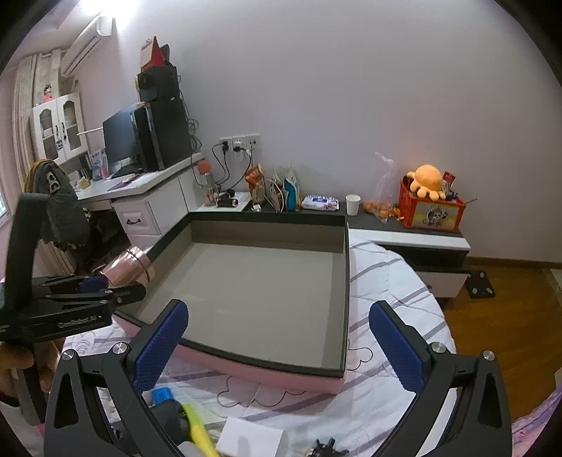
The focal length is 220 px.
[request] What is the distance between the camera and the spot at (287,108) (m)? Return JSON.
[reply] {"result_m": 0.960}
[request] So how far is the spot at (287,108) from the spot at (430,158) (m)? Return JSON.
[reply] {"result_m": 0.794}
[request] depth from camera for the spot at (216,414)
I need it in m. Return JSON.
[reply] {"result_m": 0.151}
[request] Camera distance of the spot at (156,118) (m)? Return JSON.
[reply] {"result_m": 0.825}
[request] Can you tell how far the spot at (315,217) is from the camera (m)? Return JSON.
[reply] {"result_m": 0.328}
[request] In the actual world, the spot at (156,118) is how far from the spot at (153,182) (m)? Return JSON.
[reply] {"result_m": 0.342}
[request] The spot at (153,182) is how far from the camera (m)? Return JSON.
[reply] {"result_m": 0.852}
